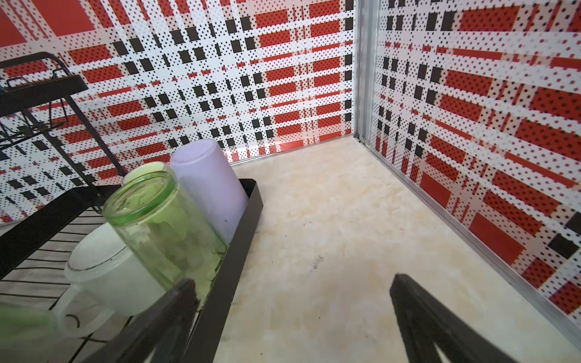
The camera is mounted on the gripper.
A person stands across from the camera looking straight at it. To that person, is the white mug seen at (106,271) on the left or right side of the lilac tumbler seen at (198,161)? Right.
To line the lilac tumbler seen at (198,161) up horizontally with the white mug seen at (106,271) in the image, which way should it slide, left or right? Left.
After applying np.flipud to the image, which would appear higher, the white mug seen at (106,271) or the lilac tumbler seen at (198,161)? The white mug.
